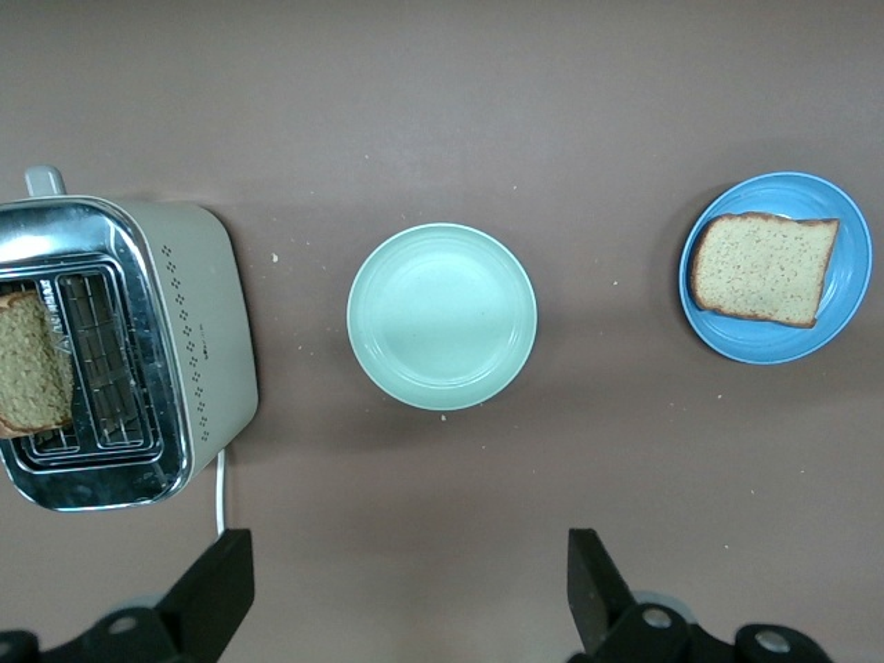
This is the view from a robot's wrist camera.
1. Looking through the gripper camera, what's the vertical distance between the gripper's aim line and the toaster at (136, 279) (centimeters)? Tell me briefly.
Just 8.5cm up.
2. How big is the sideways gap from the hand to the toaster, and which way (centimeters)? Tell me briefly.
About 22.3cm to the left.
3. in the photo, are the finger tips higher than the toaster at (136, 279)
No.
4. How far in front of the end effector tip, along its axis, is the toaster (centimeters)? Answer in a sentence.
It's 24.2cm.
